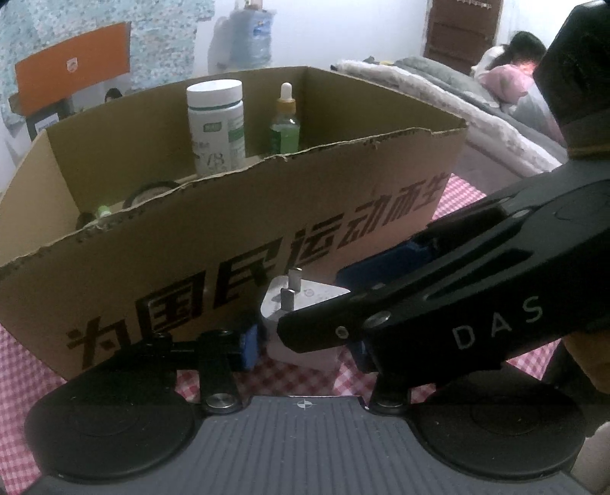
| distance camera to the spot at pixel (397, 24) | 196.4 cm. |
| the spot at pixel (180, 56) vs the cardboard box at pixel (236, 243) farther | The spot at pixel (180, 56). |
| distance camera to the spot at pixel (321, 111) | 31.9 cm. |
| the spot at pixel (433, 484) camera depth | 3.5 cm. |
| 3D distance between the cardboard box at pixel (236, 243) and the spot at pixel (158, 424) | 8.2 cm. |
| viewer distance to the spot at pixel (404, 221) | 21.3 cm. |
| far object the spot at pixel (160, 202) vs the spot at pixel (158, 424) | The spot at pixel (160, 202). |
